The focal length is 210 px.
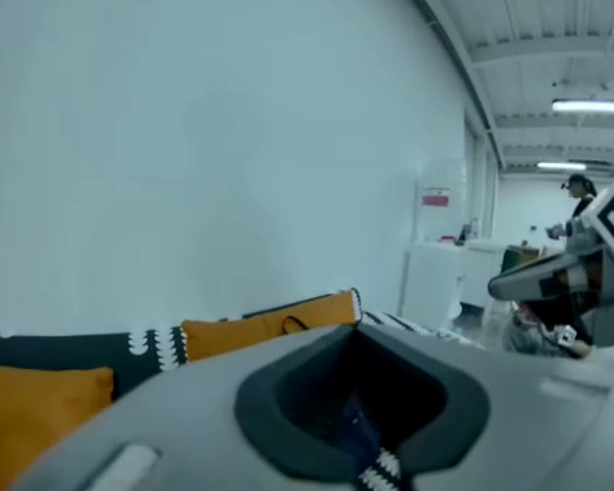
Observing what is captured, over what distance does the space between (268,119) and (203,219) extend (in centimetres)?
37.9

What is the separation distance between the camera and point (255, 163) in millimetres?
630

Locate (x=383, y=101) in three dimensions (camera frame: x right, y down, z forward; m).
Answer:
(0.390, -0.773, 0.908)

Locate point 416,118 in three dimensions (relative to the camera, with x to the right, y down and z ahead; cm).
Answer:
(71.1, -84.8, 110.4)

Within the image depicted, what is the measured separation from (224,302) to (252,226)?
25.2 centimetres

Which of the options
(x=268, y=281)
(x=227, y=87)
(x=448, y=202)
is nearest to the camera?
(x=227, y=87)

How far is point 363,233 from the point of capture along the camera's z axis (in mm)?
954

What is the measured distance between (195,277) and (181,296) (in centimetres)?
6.7

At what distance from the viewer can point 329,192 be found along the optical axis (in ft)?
2.667

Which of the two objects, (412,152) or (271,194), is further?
(412,152)

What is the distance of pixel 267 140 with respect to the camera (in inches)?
25.13

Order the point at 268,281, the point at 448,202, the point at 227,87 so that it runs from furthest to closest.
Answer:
1. the point at 448,202
2. the point at 268,281
3. the point at 227,87

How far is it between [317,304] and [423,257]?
731mm

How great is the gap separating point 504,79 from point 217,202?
348.0 centimetres

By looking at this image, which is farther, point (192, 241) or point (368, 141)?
point (368, 141)

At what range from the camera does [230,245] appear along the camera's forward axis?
63.1 cm

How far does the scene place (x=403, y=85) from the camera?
983 mm

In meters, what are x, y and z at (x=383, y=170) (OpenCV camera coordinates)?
(0.390, -0.385, 0.976)

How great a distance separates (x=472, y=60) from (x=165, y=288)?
3236 millimetres

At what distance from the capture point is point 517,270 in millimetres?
150

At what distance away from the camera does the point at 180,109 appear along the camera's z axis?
0.466m

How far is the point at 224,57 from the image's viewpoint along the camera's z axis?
48.6 cm
